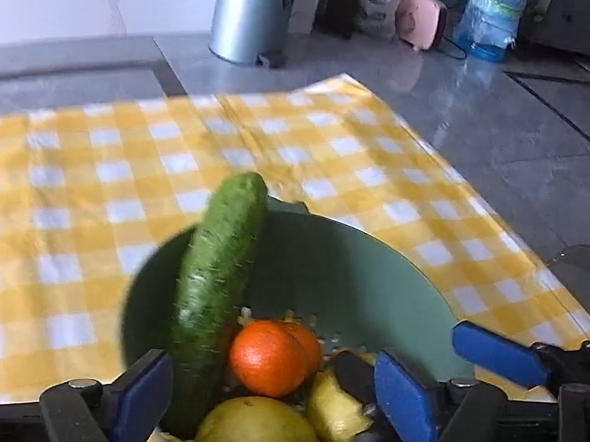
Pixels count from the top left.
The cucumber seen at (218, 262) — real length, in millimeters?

152 mm

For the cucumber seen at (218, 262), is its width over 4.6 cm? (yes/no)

no

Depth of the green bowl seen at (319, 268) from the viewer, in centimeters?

35.8 cm

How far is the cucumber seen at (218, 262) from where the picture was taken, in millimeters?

283 mm

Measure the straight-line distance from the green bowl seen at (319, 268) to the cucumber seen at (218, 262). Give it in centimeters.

9.7 cm

